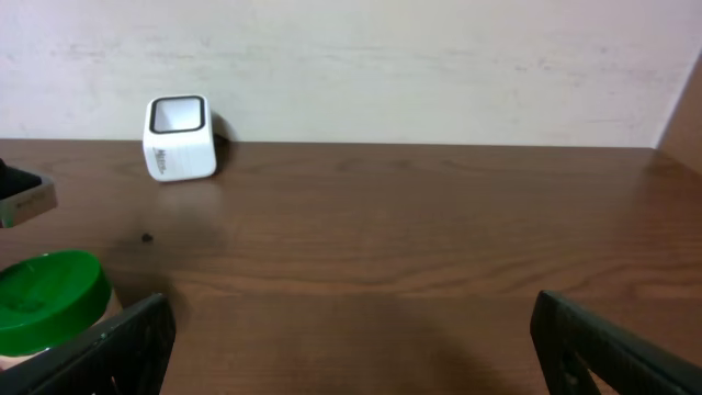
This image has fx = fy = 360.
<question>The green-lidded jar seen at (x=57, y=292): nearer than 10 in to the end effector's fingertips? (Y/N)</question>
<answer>Y.</answer>
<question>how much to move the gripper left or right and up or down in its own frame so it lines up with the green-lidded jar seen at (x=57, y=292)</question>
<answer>Left: 6.7 in and down: 2.6 in.</answer>
